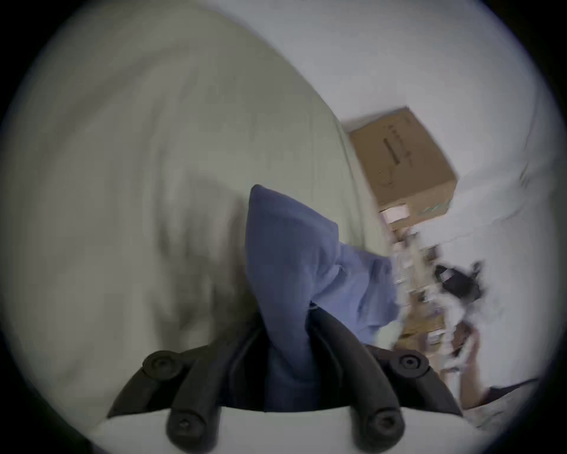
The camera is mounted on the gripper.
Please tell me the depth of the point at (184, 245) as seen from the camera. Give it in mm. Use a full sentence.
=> Along the camera's viewing axis, the point at (184, 245) is 84 mm out.
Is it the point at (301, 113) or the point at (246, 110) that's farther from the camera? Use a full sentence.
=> Of the point at (301, 113) and the point at (246, 110), the one sitting further away is the point at (301, 113).
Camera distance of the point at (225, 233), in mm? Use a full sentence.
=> Relative to the camera, the point at (225, 233) sits at a depth of 107 mm.
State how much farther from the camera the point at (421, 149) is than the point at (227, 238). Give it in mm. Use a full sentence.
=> The extra depth of the point at (421, 149) over the point at (227, 238) is 541 mm.
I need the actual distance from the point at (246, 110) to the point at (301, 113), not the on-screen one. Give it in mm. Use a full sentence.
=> The straight-line distance between the point at (246, 110) and the point at (301, 113) is 199 mm.
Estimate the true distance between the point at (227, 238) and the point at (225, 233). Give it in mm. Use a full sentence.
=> Measured in 3D, the distance from the point at (227, 238) to the point at (225, 233) is 3 mm.
